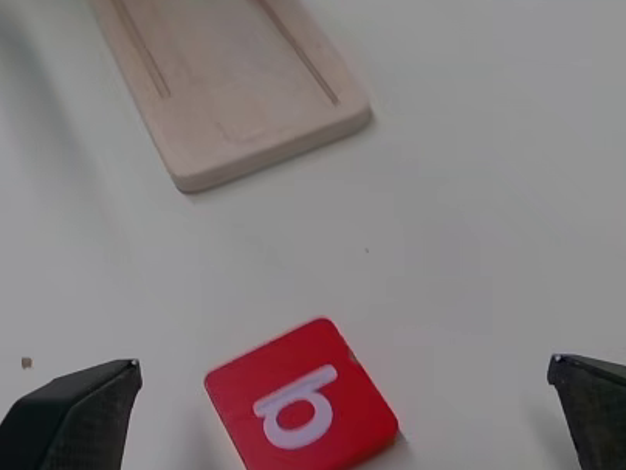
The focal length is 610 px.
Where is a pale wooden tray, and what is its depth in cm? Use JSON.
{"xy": [240, 87], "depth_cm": 18.5}
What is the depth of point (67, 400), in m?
0.076
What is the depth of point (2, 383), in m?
0.147
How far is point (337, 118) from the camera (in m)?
0.177
